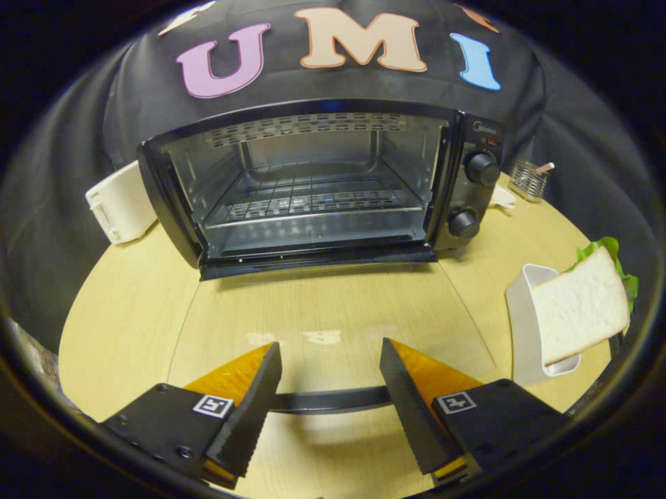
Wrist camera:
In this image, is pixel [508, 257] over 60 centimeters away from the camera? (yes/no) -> no
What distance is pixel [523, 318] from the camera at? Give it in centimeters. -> ~14.5 centimeters
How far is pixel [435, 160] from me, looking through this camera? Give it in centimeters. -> ~18.0 centimeters
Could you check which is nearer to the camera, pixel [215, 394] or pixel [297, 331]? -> pixel [215, 394]
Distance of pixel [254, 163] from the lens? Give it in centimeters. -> ~35.4 centimeters
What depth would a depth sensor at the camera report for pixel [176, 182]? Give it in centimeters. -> ~16.7 centimeters
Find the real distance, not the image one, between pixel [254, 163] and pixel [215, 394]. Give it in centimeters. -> ~38.6 centimeters
